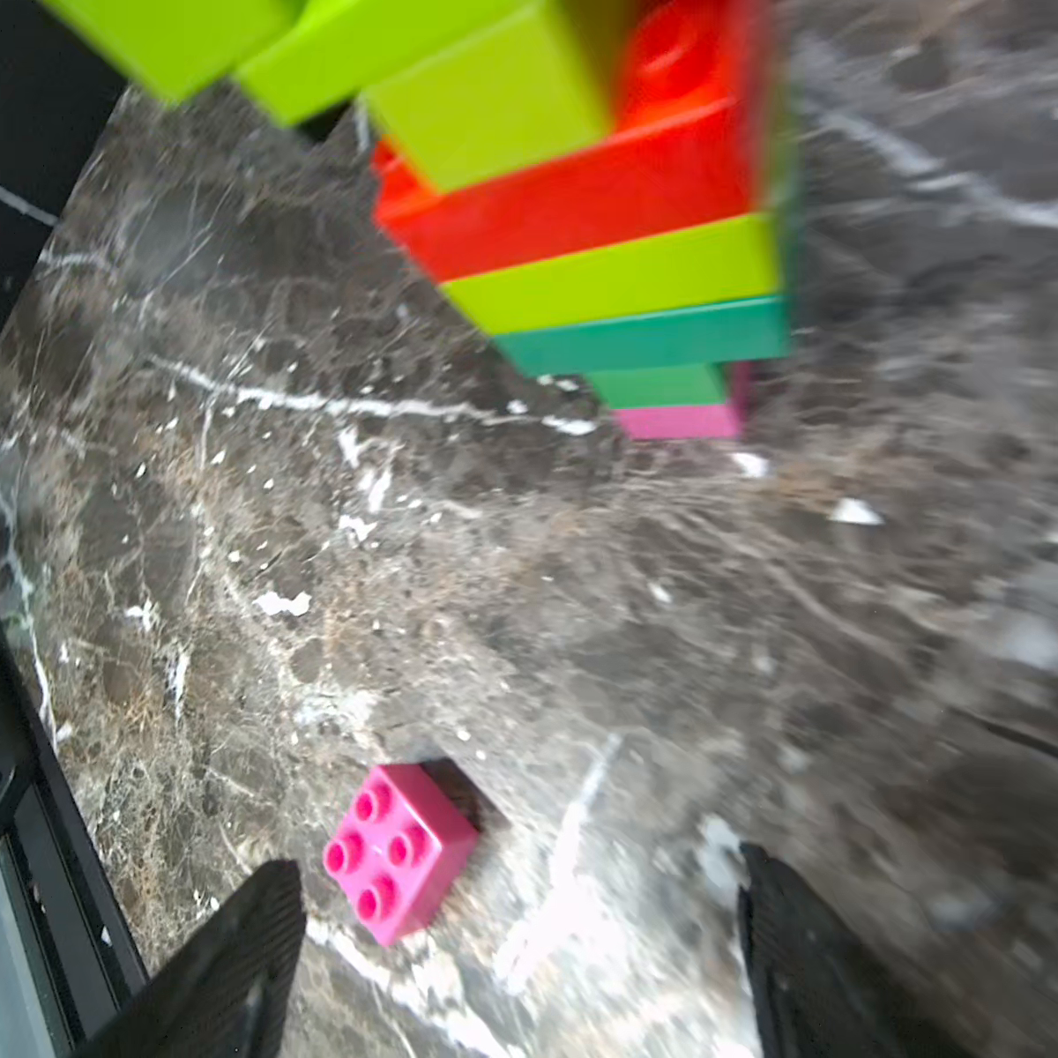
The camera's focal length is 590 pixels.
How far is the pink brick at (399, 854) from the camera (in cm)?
16.9
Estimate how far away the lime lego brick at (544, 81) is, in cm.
8.2
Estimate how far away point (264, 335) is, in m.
0.295
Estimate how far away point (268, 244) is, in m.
0.315
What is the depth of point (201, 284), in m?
0.341
